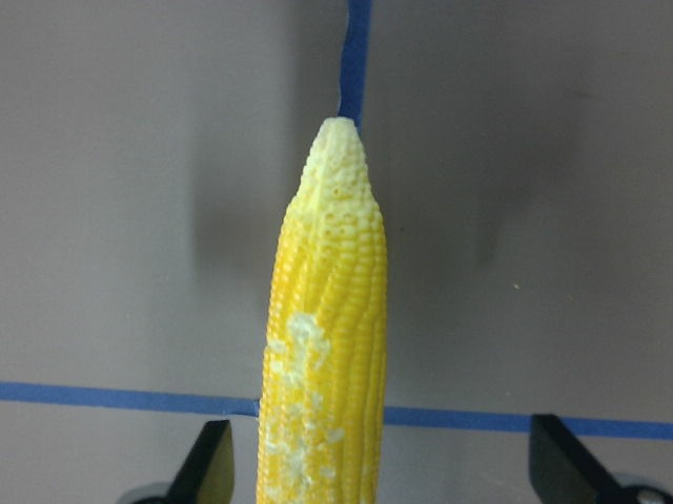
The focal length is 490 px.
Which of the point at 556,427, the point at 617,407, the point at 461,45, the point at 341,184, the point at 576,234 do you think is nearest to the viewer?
the point at 556,427

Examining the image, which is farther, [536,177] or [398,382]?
[398,382]

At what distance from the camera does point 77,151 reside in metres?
0.190

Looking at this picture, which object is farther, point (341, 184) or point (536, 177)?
point (536, 177)

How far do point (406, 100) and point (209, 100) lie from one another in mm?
75

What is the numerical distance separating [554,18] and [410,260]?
109mm

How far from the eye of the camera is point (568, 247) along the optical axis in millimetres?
215

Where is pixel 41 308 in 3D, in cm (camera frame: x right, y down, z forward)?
(-13.0, 2.4, 21.0)

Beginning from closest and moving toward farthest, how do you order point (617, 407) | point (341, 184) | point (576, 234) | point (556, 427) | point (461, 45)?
point (556, 427)
point (341, 184)
point (461, 45)
point (576, 234)
point (617, 407)

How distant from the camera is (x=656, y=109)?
0.649 ft

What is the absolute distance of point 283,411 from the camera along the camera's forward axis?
17.7 cm

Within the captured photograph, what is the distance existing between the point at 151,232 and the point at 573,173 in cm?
17.6

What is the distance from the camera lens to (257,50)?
0.599 ft

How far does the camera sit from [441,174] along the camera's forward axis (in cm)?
20.0

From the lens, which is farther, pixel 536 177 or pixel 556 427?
pixel 536 177

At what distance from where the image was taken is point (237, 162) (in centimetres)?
19.3

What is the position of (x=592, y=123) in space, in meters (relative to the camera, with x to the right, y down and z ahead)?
(0.100, -0.052, 0.199)

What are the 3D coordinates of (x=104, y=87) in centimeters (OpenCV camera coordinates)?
(-9.0, -6.1, 18.4)

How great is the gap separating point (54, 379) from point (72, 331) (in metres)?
0.027

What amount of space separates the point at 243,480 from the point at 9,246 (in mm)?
147

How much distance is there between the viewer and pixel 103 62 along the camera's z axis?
181 millimetres

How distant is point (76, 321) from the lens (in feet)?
0.696

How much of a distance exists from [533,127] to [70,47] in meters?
0.179
